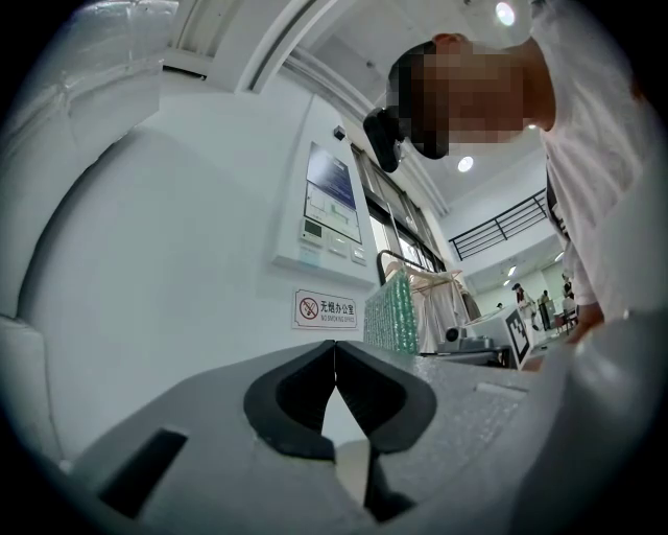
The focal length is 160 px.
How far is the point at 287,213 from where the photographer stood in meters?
0.49

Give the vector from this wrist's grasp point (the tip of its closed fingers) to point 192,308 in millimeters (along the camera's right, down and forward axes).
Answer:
(-305, 39, 151)

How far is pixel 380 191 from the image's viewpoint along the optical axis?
7.524 ft

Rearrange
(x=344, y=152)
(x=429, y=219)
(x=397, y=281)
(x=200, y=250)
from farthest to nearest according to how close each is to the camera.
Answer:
(x=429, y=219) → (x=344, y=152) → (x=200, y=250) → (x=397, y=281)

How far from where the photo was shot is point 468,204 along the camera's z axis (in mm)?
4316

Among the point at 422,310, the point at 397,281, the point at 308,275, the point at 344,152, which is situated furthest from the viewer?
the point at 344,152

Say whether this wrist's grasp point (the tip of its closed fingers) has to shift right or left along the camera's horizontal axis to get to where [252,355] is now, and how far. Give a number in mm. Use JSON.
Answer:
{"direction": "left", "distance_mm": 192}

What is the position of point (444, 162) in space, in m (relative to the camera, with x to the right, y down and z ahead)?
(3.415, -3.178, 3.777)

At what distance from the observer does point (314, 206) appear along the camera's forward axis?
23.35 inches

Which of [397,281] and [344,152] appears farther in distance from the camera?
[344,152]

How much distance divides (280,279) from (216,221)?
0.786 ft

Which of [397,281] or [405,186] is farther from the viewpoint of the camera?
[405,186]

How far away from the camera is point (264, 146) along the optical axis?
1.921ft

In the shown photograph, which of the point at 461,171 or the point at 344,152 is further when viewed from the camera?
the point at 461,171

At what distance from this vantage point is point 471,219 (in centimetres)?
412.4

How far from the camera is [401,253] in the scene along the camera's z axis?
1743 millimetres

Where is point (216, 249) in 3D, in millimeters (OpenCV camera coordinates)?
(-291, -40, 340)

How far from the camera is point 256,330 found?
33.5 cm

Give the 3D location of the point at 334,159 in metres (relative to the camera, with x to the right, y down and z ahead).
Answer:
(0.006, -0.707, 0.939)

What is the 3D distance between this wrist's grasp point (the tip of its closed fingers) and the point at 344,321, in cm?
43.5

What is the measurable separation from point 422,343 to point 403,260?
0.51 metres

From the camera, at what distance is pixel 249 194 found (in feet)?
1.50

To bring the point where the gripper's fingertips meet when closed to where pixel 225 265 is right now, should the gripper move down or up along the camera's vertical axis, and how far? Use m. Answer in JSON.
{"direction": "up", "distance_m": 0.051}

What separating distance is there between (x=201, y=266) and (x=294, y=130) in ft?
3.41

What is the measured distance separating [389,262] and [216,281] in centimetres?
82.2

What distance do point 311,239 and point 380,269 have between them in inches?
15.21

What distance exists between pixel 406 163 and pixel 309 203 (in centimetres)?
462.0
